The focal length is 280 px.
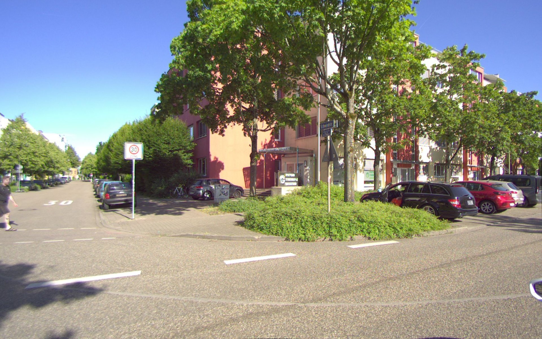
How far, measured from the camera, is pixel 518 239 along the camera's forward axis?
23.0 feet

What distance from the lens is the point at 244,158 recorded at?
25401 millimetres

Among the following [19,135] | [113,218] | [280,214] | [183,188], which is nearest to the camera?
[280,214]

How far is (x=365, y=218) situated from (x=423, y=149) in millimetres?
27399

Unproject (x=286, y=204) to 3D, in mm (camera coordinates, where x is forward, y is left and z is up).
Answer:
(8876, -441, -1027)

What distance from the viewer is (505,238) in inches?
285

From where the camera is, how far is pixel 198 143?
83.8 ft

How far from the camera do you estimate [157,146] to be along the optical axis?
2341 cm

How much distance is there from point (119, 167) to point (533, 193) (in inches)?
1327

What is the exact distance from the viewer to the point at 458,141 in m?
29.8

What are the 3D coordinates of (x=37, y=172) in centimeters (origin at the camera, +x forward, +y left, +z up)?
(4546, 3859, -11)

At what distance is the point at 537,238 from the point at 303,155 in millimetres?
17258

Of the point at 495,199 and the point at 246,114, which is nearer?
the point at 495,199

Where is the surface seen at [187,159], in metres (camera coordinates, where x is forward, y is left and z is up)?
(24.80, 7.69, 1.03)

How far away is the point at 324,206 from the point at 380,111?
12.9 m

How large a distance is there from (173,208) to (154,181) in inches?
442

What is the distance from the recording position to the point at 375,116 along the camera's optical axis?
1974 cm

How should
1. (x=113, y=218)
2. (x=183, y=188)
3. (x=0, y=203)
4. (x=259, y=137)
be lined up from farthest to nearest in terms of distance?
(x=259, y=137)
(x=183, y=188)
(x=113, y=218)
(x=0, y=203)

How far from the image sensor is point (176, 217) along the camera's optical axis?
1082cm

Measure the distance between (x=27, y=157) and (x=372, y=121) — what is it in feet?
133

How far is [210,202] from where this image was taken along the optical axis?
15.3 meters

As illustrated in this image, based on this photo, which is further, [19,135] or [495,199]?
[19,135]

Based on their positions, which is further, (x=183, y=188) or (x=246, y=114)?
(x=183, y=188)
